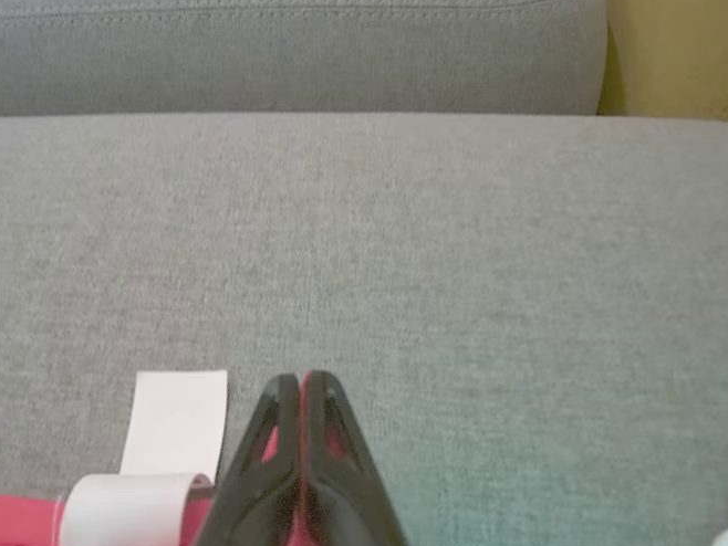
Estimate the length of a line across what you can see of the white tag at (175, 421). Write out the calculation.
Actual size ≈ 2.5 cm
Edge pixels: (129, 420), (224, 424)
Apparent size = √((224 - 129)² + (424 - 420)²) = 95 px
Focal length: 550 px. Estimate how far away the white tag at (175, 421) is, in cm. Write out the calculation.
Distance = focal length · actual size / apparent size = 550 · 2.5 / 95 = 14.5 cm
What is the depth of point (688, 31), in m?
0.326
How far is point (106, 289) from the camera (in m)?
0.169
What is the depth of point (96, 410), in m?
0.145
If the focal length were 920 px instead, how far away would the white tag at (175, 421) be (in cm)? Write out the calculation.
Distance = focal length · actual size / apparent size = 920 · 2.5 / 95 = 24.2 cm
